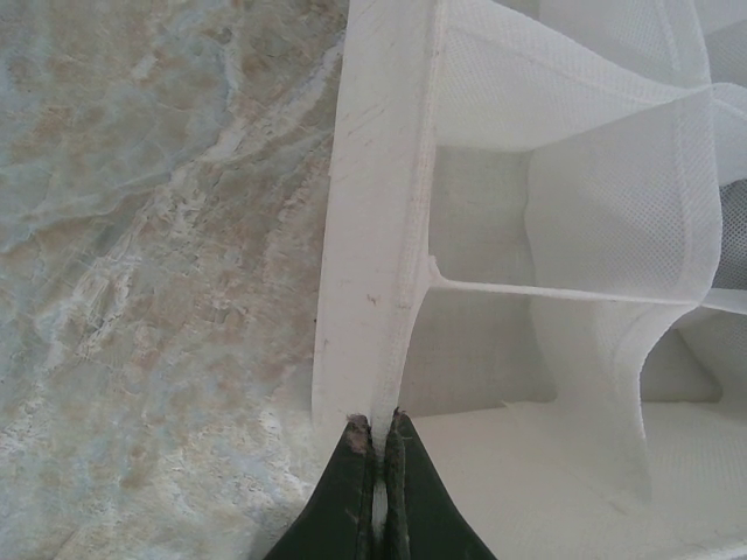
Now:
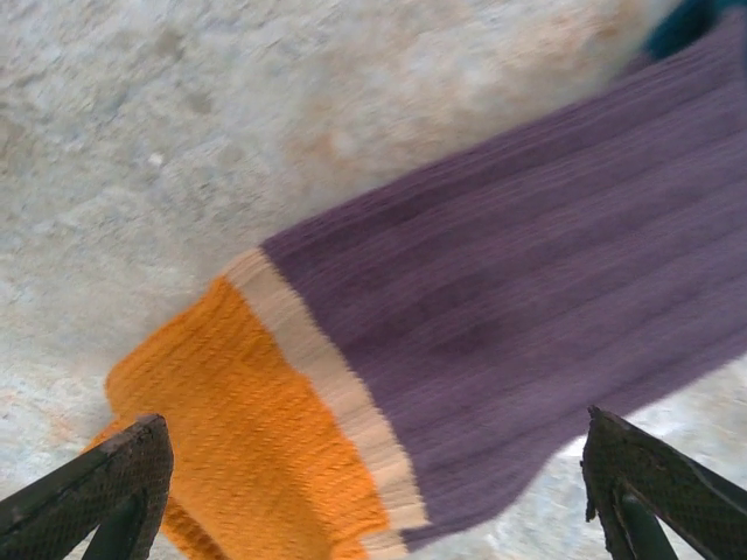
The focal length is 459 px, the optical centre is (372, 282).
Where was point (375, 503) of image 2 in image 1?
out of view
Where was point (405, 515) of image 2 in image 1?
out of view
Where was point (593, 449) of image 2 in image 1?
on the gripper
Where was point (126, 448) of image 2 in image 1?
on the gripper
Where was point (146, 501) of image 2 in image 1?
on the gripper
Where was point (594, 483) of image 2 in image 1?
on the gripper
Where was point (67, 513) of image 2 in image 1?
on the gripper
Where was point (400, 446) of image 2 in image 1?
out of view
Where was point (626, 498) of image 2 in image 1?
on the gripper
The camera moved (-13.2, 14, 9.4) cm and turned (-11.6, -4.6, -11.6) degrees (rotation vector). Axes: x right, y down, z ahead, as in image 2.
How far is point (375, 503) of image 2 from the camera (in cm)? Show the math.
In image 1: out of view, so can't triangulate
Estimated depth: about 12.6 cm
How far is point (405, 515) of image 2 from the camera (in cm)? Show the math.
In image 1: out of view, so can't triangulate
Estimated depth: about 12.9 cm
